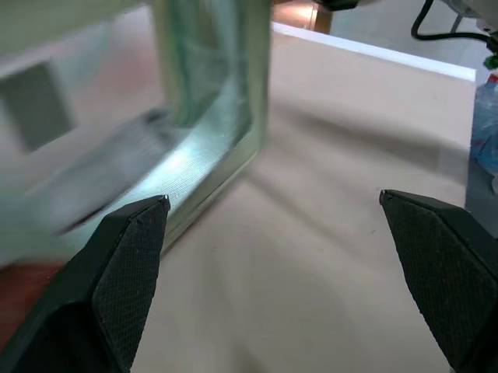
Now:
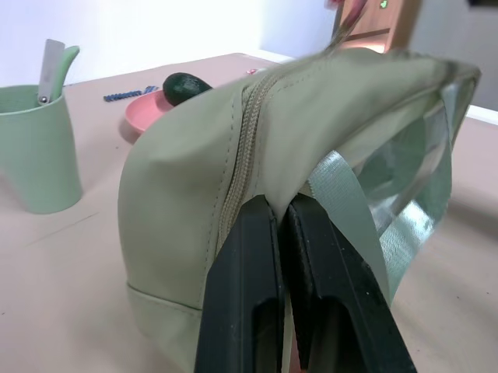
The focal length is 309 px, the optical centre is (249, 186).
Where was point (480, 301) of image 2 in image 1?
[349, 186]
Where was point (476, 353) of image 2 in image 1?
[337, 221]
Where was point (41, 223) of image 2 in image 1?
out of view
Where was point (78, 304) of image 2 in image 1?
out of view
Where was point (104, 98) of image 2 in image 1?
out of view
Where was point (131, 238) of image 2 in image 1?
out of view
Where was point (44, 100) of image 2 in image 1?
out of view
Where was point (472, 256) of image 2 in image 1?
[349, 155]
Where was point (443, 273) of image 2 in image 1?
[322, 169]
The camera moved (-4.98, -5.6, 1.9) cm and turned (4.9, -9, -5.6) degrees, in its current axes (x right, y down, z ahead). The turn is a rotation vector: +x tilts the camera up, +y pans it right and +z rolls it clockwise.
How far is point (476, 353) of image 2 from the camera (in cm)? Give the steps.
In image 1: (337, 221)
Lens distortion: small
Without the rotation = (337, 221) rotated by (-4.9, 9, 5.6) degrees = (389, 263)
Disparity in y = 263 − 353 = -90 px
Pixels from centre = 263 − 186 = 77 px
Depth = (focal length × move down − pixels from centre × move ahead) ÷ disparity = (309 × (-5.6) − 77 × 1.9) ÷ (-90) = (-1730.4 − 146.3) ÷ (-90) = -1876.7 ÷ (-90) = 20.9 cm
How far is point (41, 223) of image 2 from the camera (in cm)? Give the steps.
In image 1: out of view, so can't triangulate
Estimated depth ≈ 27.7 cm
